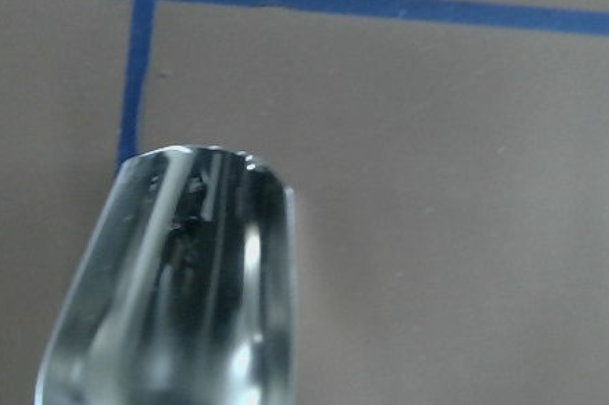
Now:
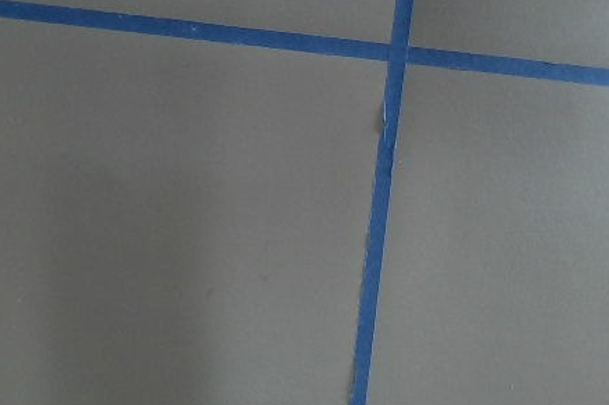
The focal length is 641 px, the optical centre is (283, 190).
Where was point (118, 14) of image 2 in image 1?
out of view
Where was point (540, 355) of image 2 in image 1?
out of view
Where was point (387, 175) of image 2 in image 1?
out of view
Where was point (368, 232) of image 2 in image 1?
out of view
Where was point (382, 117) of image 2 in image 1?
out of view
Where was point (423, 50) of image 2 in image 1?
out of view
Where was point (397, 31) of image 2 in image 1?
out of view
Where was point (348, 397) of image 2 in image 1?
out of view
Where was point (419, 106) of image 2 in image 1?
out of view
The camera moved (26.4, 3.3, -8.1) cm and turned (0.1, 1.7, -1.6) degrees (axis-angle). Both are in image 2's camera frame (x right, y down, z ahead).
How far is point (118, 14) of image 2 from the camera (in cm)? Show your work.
In image 1: out of view, so can't triangulate
Depth by eye ≈ 36.7 cm
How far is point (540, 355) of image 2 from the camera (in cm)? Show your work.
In image 1: out of view, so can't triangulate
Depth by eye ≈ 37.5 cm
